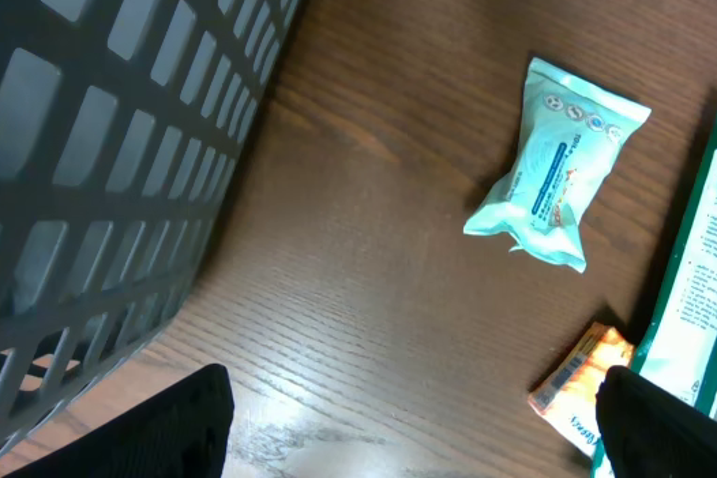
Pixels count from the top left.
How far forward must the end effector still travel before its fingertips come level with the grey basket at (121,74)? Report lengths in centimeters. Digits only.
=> 5.2
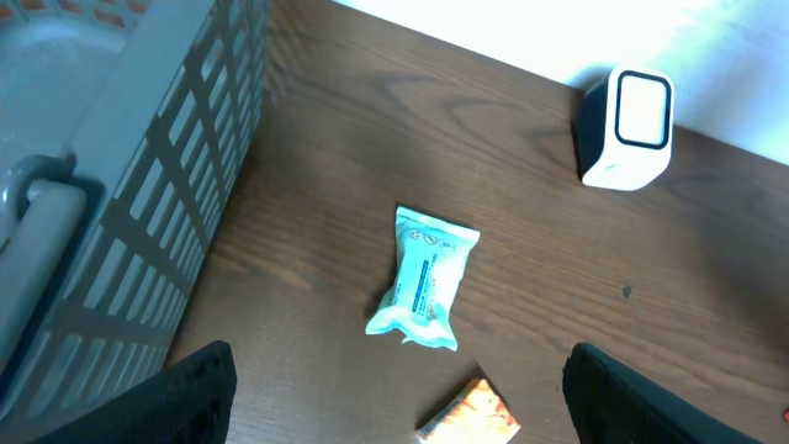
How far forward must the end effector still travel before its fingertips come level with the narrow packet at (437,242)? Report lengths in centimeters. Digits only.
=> 26.9
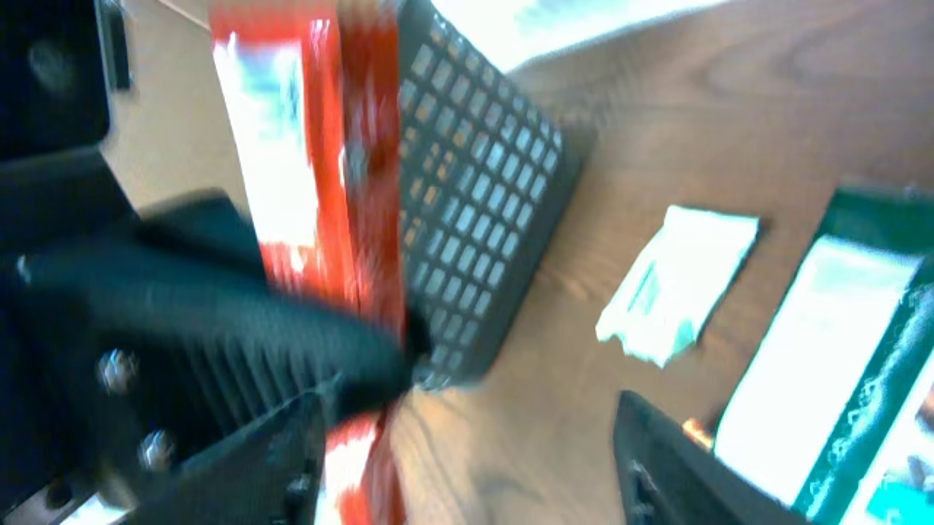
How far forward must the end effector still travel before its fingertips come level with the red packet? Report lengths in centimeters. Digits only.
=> 1.5
